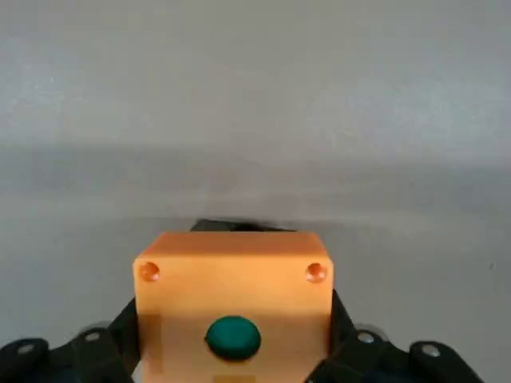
Determine where the green button lies with respect to the gripper's fingertips, reporting x, y, z in centimetres with camera axes x right, y down, z forward.
Answer: -0.1, 0.4, -3.6
